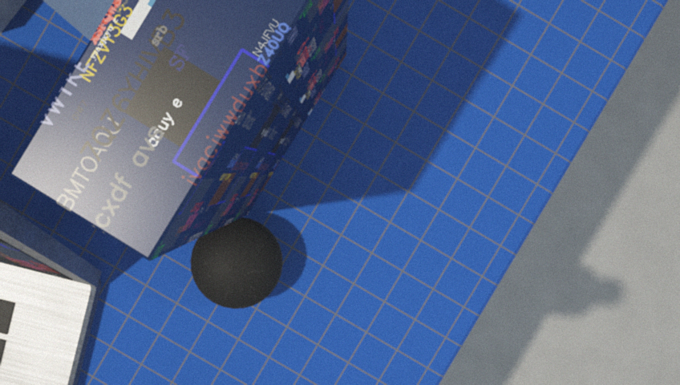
**Question:** Need to know how much deeper point column 74, row 279 is than the box @ column 182, row 114.
**Answer:** 0.172 m

**Question:** is the ball @ column 236, row 264 behind point column 100, row 66 depth-wise
Reply YES or NO.
**Answer:** YES

**Question:** Estimate how far from the lens point column 482, row 42 is.
**Answer:** 0.374 m

**Question:** Say the depth of point column 15, row 298.
**Answer:** 0.367 m

**Question:** distance camera point column 62, row 72
**Answer:** 0.375 m

**Question:** what is distance of point column 352, row 231 to the camera
**Answer:** 0.377 m

